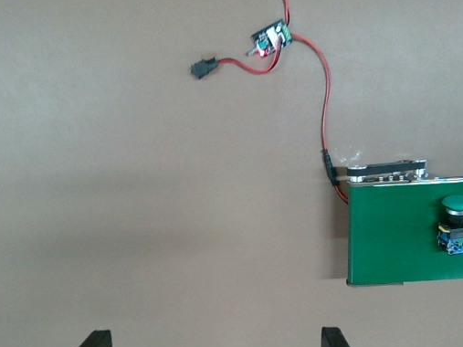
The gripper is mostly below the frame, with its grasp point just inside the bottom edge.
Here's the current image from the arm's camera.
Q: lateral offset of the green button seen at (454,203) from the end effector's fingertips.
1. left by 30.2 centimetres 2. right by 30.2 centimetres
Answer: 2
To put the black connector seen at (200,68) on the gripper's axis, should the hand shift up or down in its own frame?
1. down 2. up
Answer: 2
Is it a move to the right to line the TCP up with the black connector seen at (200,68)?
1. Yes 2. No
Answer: 2
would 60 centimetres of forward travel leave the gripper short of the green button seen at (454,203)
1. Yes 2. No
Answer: 2
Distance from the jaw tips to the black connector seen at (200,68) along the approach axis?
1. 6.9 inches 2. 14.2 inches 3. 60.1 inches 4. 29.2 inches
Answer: 2
